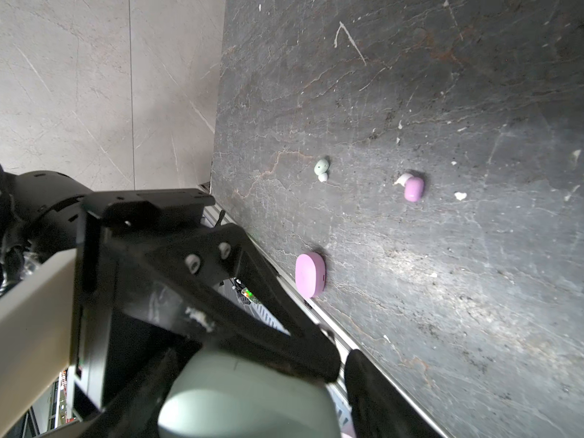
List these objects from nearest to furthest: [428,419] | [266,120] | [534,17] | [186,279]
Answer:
1. [186,279]
2. [534,17]
3. [428,419]
4. [266,120]

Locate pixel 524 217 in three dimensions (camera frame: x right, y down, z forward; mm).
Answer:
(169, -1, 203)

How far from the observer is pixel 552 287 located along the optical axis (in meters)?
0.20

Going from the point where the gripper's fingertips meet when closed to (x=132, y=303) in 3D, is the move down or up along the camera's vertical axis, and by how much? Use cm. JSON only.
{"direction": "up", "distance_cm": 2.4}

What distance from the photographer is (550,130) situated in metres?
0.19

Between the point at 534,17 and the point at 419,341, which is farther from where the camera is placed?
the point at 419,341

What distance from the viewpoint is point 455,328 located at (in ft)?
0.79

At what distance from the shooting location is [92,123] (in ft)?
1.63

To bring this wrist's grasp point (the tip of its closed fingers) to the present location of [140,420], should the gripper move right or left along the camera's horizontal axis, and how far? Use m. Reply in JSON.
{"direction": "left", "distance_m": 0.027}

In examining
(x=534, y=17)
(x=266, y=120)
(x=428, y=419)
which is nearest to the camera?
(x=534, y=17)

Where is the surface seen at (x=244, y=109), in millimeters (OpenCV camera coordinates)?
(-99, -206, 485)

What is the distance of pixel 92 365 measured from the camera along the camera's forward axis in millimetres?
88

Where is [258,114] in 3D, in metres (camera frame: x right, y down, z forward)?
(-0.065, -0.180, 0.447)

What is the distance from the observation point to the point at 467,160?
0.738 feet

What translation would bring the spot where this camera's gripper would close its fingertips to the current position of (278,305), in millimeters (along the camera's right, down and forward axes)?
(7, -17, 8)

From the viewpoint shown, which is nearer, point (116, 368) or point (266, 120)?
point (116, 368)

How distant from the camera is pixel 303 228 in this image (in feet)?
1.25

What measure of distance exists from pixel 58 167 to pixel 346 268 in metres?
0.63

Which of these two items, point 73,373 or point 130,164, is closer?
point 73,373

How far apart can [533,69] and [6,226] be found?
35.5cm

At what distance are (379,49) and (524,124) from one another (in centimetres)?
14.8

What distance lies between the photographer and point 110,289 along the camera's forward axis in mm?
79

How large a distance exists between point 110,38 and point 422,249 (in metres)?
0.66

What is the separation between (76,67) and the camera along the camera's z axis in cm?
44.7

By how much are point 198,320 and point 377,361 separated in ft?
0.96

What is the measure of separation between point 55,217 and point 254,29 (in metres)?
0.46

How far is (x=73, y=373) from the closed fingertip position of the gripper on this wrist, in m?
0.08
